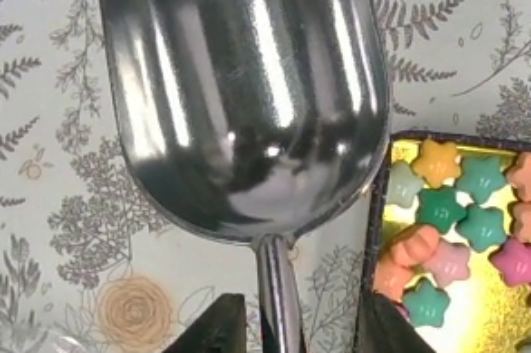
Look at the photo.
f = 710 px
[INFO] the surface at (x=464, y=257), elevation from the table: 17 mm
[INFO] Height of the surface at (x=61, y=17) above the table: 0 mm
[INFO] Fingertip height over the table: 212 mm
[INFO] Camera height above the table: 359 mm
